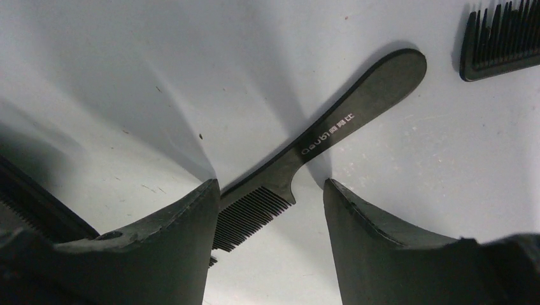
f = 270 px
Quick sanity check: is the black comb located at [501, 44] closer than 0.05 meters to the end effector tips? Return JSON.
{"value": false}
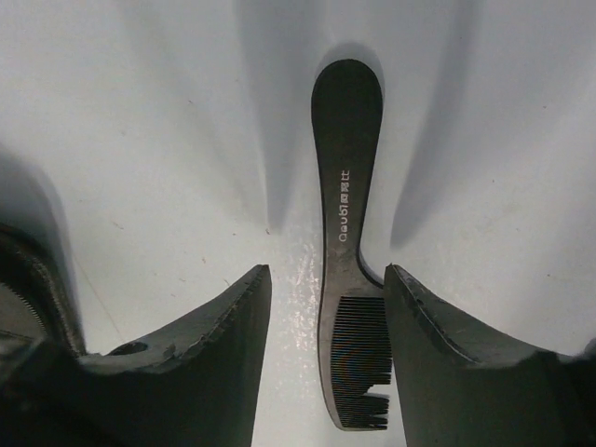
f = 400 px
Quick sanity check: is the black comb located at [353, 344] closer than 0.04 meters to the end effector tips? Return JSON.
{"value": false}
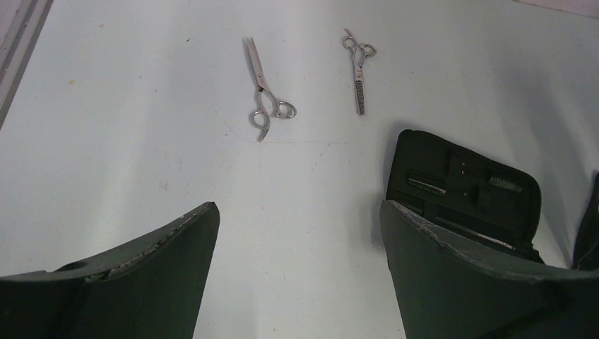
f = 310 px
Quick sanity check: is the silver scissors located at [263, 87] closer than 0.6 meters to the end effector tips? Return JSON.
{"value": true}
